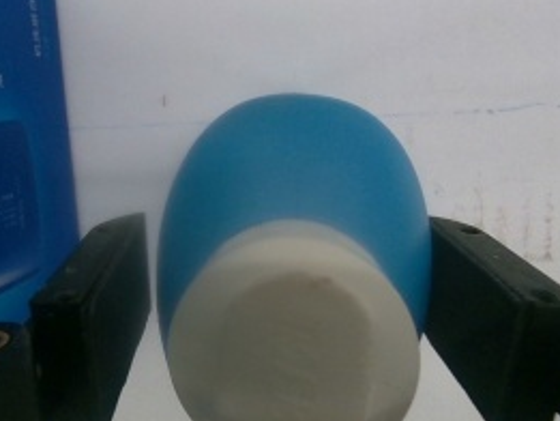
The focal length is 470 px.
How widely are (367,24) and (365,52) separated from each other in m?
0.01

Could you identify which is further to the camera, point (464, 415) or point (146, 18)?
point (464, 415)

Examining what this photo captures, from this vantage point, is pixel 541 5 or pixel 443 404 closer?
pixel 541 5

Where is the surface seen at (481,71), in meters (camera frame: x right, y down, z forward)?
(0.099, -0.069, 0.241)

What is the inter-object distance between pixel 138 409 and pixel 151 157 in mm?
146

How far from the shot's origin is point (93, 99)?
24.2cm

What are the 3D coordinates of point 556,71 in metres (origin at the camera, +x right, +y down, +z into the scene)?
(0.135, -0.068, 0.241)

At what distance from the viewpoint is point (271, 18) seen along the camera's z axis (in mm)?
236

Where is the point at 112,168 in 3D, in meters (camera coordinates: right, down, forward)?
(-0.092, -0.023, 0.248)

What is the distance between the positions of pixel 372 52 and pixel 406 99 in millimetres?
29

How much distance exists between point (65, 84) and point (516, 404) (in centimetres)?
24.4

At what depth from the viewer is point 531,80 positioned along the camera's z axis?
0.24m

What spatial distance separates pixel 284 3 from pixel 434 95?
0.09 meters

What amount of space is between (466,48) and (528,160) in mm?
65

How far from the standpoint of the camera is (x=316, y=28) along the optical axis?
23.7 cm

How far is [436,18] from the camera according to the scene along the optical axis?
0.24 meters

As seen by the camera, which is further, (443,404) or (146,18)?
(443,404)

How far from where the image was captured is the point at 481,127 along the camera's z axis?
0.24 meters

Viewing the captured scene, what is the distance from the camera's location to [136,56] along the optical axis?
0.24m

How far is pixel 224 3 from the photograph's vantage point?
0.23 metres

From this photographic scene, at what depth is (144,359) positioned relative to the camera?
25.7cm
